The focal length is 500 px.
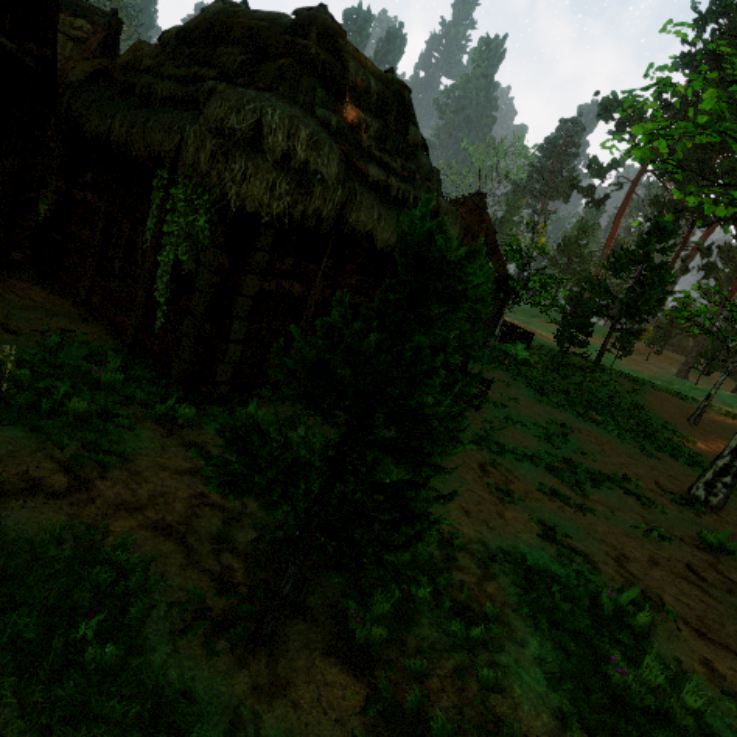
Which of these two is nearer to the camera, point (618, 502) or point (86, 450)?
point (86, 450)

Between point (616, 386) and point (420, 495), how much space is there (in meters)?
25.2

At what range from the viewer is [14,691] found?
9.81 ft

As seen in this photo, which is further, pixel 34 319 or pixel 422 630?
pixel 34 319

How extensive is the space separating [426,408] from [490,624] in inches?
129

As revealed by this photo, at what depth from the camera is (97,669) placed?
3.29 m

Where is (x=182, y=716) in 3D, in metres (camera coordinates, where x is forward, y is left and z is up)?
(3.29, 1.28, -2.39)

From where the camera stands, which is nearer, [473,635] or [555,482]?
[473,635]

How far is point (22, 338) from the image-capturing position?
772 centimetres

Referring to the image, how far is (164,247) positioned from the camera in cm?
858

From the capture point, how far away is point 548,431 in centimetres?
1496

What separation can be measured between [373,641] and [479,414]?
10.8 meters

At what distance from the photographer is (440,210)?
10.7 m

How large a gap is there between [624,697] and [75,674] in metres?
5.16

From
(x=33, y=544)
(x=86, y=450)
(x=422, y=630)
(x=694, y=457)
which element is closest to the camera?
(x=33, y=544)

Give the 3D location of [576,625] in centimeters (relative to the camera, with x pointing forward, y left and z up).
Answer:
(616, -255, -318)

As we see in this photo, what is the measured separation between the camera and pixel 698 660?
21.5ft

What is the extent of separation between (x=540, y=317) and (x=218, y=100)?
56760mm

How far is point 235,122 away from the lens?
6905 millimetres

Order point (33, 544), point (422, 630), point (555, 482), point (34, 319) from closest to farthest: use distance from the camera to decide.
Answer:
point (33, 544) → point (422, 630) → point (34, 319) → point (555, 482)

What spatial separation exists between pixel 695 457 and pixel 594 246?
226 ft

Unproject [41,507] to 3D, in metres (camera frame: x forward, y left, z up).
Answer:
(4.48, 3.06, -1.30)

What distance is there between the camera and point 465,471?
997 cm
